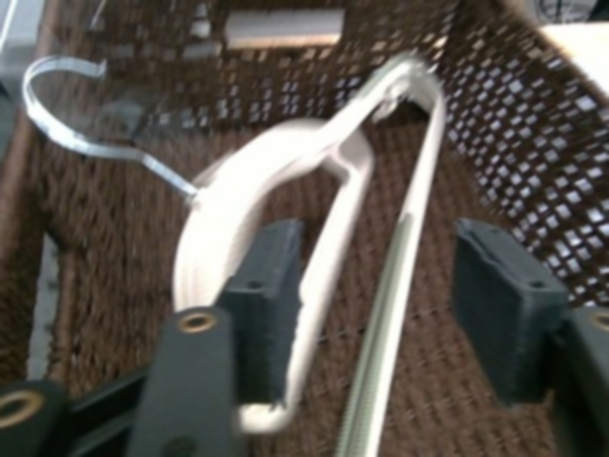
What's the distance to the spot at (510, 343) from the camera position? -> That's 73 mm.
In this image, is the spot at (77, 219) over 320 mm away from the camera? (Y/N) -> N.
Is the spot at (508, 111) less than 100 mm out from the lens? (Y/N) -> N.
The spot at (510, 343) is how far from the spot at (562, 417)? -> I'd say 14 mm.
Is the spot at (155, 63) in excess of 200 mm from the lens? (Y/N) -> Y.
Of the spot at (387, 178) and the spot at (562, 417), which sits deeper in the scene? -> The spot at (387, 178), I'd say.
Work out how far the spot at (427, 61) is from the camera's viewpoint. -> Depth: 323 mm.
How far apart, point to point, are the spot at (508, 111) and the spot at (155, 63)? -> Roughly 233 mm in a straight line.
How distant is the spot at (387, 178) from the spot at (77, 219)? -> The distance is about 206 mm.
